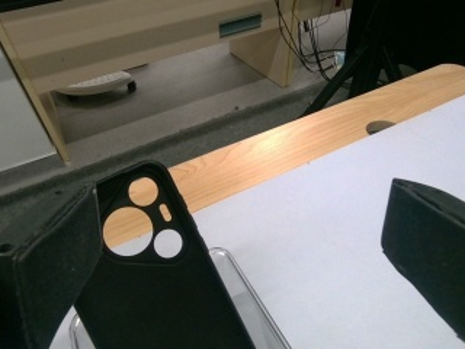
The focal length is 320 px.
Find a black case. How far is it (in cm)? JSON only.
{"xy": [153, 303], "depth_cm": 18.6}
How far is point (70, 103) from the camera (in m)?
1.753
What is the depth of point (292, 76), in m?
1.705
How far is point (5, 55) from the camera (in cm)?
104.1
